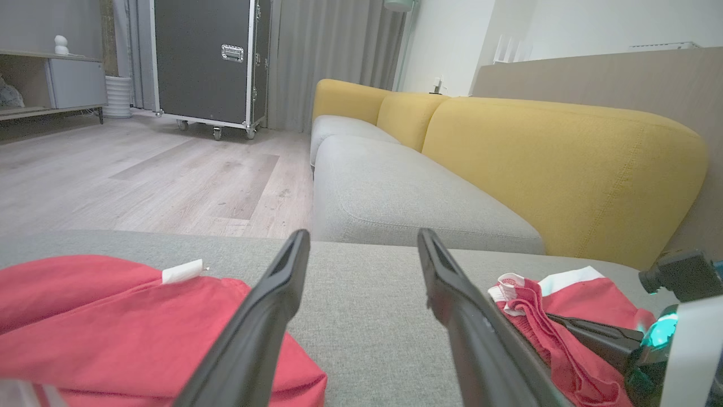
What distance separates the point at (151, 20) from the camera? 6.2 ft
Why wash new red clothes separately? Their dye can run and stain lighter clothes.
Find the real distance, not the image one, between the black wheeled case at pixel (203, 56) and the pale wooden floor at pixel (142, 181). 4.2 ft
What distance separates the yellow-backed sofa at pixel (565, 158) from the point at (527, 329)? 2.2 ft
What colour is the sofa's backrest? Yellow
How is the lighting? Bright and fairly even
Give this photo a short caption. Gripper over red fabric on a sofa
